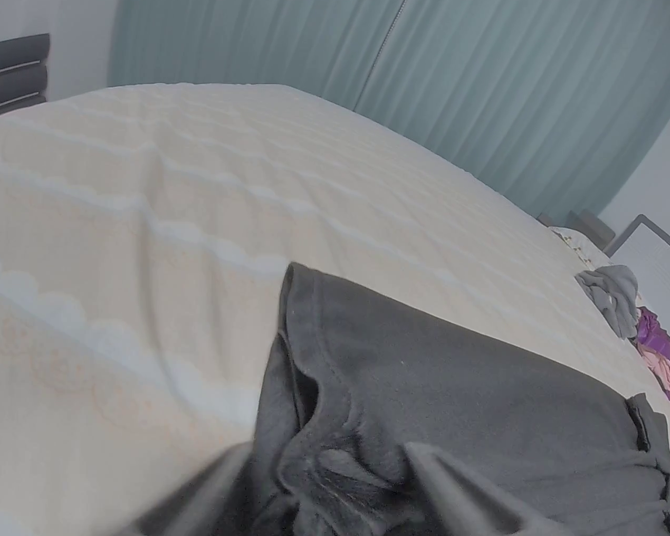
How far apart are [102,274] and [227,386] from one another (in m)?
0.076

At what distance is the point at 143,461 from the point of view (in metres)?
0.057

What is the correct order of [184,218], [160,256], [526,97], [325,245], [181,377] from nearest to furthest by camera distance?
[181,377] → [160,256] → [184,218] → [325,245] → [526,97]

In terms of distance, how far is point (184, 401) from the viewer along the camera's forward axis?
0.254 ft

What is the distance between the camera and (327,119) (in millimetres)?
642

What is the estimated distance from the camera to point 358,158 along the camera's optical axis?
0.417 m

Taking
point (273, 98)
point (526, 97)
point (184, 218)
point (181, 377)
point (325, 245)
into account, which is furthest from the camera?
point (526, 97)

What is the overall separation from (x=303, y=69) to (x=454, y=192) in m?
1.228

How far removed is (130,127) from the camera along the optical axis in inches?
8.91

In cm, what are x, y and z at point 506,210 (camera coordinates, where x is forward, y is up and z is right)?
(80.2, 20.1, 54.7)

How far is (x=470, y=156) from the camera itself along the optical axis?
56.35 inches

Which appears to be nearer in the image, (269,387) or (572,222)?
(269,387)

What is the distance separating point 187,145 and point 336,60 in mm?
1414

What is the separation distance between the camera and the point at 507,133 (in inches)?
52.02

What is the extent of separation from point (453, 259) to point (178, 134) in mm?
303

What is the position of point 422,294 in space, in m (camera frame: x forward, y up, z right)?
(0.188, -0.017, 0.062)

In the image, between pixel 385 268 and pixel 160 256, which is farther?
pixel 385 268

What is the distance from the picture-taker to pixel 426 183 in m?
0.481

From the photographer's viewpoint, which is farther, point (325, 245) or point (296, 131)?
point (296, 131)

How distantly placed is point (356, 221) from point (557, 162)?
1.819 m

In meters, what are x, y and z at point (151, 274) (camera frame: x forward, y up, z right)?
(0.110, -0.001, -0.083)

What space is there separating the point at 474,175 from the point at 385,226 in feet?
5.055

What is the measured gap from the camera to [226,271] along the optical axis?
0.430 feet
